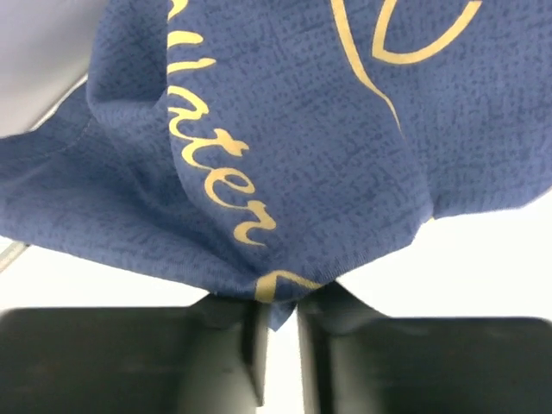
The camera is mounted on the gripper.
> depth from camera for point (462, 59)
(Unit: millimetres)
~112 mm
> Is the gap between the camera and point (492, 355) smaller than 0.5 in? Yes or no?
no
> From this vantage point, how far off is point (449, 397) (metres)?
~0.029 m
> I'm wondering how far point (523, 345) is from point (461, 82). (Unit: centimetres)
~10.7 cm
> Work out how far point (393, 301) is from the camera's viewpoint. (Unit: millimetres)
~150 mm
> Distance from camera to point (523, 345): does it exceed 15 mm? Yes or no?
yes
